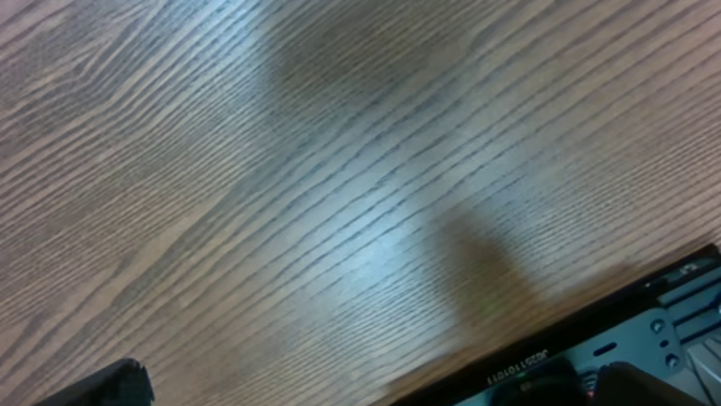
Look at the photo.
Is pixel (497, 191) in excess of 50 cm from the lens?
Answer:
No.
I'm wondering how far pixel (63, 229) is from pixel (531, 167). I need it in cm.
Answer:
Roughly 26.6 cm.
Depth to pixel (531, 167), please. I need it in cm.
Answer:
Roughly 26.9 cm.
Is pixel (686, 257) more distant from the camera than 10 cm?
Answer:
Yes.
